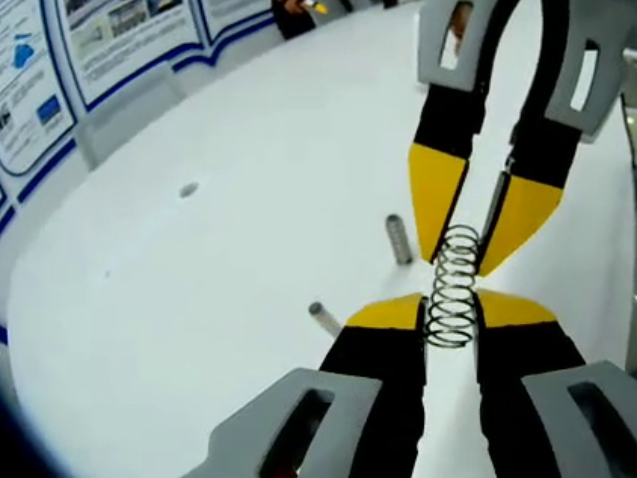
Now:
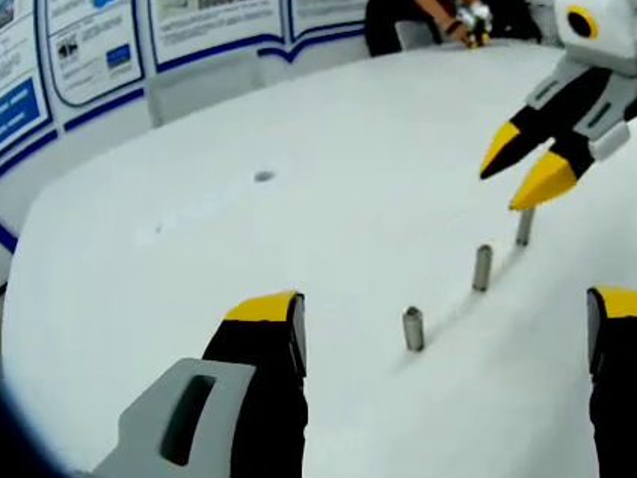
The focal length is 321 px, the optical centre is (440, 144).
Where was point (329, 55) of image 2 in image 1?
[248, 48]
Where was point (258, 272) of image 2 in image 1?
[194, 292]
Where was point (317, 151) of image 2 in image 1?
[234, 151]
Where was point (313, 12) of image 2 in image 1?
[226, 10]
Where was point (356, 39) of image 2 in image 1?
[271, 27]
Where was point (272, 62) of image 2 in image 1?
[194, 71]
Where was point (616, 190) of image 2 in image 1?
hidden
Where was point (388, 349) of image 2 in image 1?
[322, 346]
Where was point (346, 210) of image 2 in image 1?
[264, 206]
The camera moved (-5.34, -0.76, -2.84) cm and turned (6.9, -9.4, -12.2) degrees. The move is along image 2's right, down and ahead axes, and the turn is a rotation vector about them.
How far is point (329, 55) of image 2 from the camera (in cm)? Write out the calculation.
Same point in image 1: (248, 48)
Lens distortion: too large to triangulate
Depth ≈ 241.8 cm
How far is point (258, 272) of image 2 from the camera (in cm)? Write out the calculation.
Same point in image 1: (194, 292)
Lens distortion: too large to triangulate
Depth ≈ 30.2 cm
